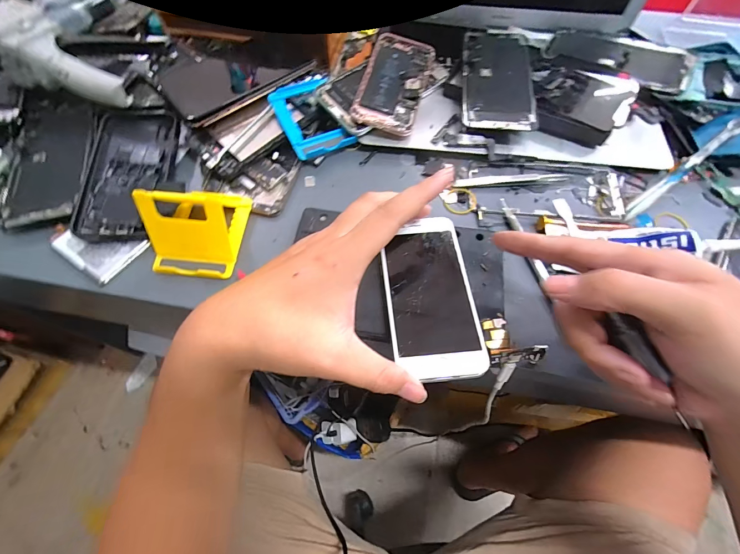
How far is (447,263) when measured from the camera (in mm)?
265

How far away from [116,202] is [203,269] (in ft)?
0.352

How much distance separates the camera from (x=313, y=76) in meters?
0.368

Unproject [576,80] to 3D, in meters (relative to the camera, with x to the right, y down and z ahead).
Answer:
(0.224, -0.214, 0.354)

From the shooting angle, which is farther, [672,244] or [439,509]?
[439,509]

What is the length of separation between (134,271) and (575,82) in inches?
18.90

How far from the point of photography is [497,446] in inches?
32.09

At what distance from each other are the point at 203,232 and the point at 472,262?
22.5 centimetres

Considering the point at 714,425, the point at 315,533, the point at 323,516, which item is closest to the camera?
the point at 714,425

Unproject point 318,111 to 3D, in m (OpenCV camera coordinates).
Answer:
(-0.056, -0.180, 0.353)

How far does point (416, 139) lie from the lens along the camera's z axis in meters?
0.342

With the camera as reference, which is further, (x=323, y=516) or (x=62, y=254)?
(x=323, y=516)

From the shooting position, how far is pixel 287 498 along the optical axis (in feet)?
1.349

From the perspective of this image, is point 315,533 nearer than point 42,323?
Yes

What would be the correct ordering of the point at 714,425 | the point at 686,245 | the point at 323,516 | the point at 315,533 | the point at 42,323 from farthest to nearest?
the point at 42,323
the point at 323,516
the point at 315,533
the point at 686,245
the point at 714,425

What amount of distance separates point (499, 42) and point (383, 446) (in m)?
0.892

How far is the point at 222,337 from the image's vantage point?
189 mm

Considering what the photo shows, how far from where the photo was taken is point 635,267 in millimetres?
184

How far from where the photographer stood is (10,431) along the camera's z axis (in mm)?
850

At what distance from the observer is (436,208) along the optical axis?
12.45 inches

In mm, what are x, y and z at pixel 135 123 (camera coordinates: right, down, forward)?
(-243, -159, 337)

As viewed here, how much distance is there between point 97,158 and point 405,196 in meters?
0.310

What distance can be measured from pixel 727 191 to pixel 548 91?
0.202 meters
